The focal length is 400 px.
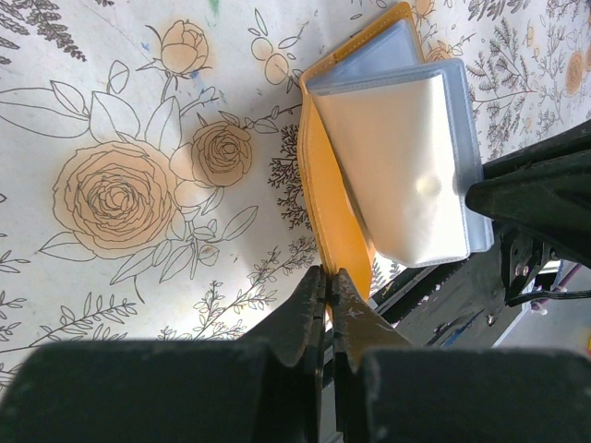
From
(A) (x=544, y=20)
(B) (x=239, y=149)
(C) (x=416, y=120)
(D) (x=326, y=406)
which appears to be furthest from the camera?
(A) (x=544, y=20)

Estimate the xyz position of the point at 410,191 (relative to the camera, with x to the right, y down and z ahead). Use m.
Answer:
(0.046, -0.012, 0.156)

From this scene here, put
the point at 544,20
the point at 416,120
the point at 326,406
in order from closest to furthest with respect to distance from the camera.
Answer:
the point at 326,406
the point at 416,120
the point at 544,20

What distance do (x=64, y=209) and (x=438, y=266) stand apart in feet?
0.79

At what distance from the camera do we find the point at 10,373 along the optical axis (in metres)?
0.14

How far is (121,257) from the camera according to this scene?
0.484ft

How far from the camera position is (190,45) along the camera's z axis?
0.476 feet

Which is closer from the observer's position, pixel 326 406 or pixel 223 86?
pixel 326 406

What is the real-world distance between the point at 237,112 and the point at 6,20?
7.3cm

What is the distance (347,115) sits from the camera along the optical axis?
0.499ft

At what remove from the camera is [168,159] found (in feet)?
0.49

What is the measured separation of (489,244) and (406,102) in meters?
0.07

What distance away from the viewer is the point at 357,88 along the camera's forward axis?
5.78 inches

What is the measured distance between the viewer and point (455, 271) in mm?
294

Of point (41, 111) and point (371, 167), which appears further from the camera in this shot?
point (371, 167)

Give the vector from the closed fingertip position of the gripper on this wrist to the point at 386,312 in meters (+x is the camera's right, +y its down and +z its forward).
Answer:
(0.049, 0.041, 0.114)

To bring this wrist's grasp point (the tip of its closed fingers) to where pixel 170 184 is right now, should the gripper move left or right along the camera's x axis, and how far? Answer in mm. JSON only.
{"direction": "left", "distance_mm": 58}

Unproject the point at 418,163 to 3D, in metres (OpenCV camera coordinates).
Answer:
(0.048, -0.022, 0.150)

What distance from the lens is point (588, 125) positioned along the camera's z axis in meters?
0.14

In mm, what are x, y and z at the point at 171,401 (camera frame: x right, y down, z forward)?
(-10, 14, 32)

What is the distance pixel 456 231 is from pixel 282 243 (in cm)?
7.9

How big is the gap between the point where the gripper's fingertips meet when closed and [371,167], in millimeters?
47

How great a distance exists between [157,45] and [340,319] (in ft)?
0.36

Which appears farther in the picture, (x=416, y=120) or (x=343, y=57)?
(x=343, y=57)

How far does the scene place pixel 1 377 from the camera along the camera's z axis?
0.441 feet

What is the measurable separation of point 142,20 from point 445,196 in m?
0.12

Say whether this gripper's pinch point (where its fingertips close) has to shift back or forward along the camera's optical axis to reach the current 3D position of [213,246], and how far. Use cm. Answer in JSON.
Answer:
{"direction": "forward", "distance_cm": 2.0}
